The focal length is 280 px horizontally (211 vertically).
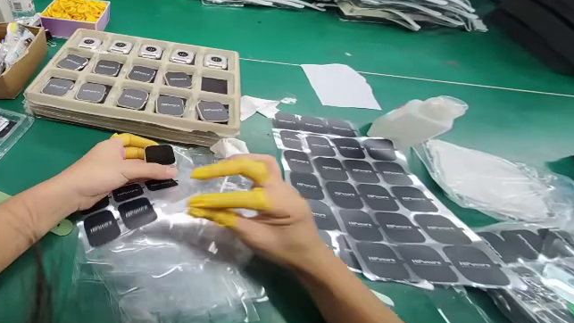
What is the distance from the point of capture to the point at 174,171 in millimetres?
330

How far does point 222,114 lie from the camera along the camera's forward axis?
396 millimetres

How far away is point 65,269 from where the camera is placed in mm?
271

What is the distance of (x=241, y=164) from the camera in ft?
0.984

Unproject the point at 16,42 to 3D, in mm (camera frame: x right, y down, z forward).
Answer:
(-380, -234, 292)

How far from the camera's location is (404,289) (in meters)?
0.454

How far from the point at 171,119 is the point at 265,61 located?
356mm

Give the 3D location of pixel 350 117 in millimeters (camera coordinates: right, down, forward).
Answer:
(101, -99, 602)

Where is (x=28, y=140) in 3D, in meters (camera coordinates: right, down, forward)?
(-0.323, -0.017, 0.301)

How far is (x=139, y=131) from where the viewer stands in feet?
1.192

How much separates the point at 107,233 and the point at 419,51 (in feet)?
2.870

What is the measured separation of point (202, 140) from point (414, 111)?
0.294 m

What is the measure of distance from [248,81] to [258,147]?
0.664ft

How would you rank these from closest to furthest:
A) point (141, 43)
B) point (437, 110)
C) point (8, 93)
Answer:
point (8, 93) → point (141, 43) → point (437, 110)

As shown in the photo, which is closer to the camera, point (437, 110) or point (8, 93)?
point (8, 93)

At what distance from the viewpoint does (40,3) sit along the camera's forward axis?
49.1 centimetres

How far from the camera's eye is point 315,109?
58.2 centimetres

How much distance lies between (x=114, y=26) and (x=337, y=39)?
533 mm

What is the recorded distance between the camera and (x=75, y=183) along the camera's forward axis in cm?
24.9

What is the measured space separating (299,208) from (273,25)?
0.637 m

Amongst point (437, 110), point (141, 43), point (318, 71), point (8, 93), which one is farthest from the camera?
point (318, 71)

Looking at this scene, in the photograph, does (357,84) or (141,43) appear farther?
(357,84)
